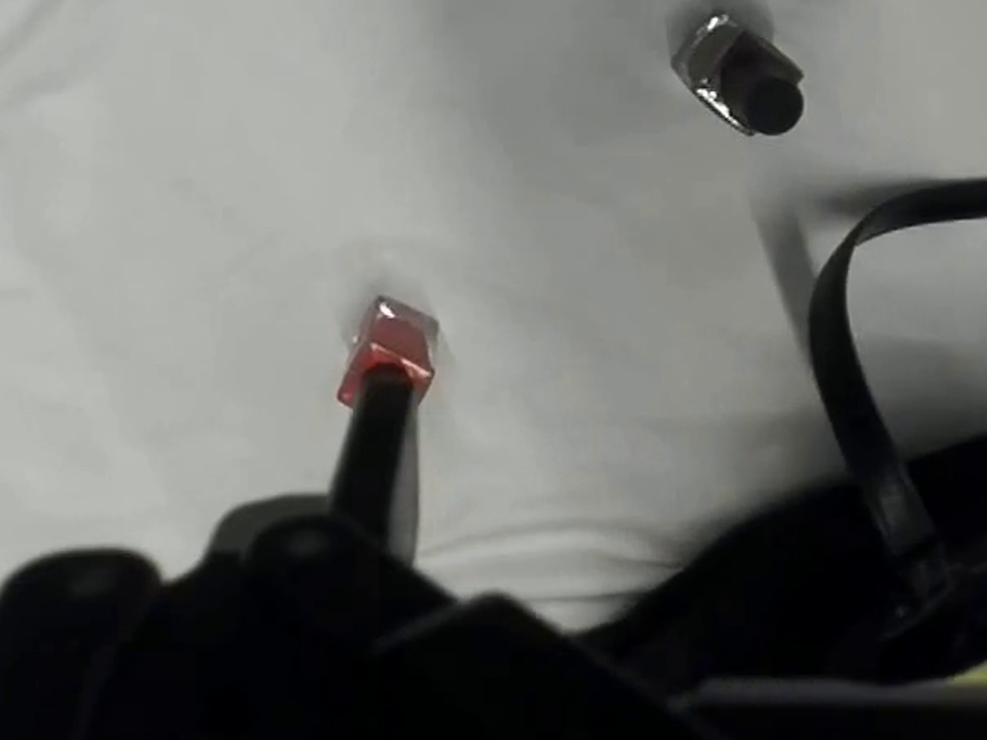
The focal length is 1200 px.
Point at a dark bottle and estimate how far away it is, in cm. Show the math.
Pixel: (729, 66)
Edges: (712, 113), (772, 46)
Apparent size = sqrt((772 - 712)^2 + (113 - 46)^2) = 90 px
True size: about 2.9 cm
Distance from the camera = focal length * true size / apparent size = 1200 * 2.9 / 90 = 38.7 cm
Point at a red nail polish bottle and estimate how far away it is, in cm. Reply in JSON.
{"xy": [393, 347], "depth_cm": 44.5}
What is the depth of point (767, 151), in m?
0.43
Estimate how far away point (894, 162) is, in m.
0.44
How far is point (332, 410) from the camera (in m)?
0.46
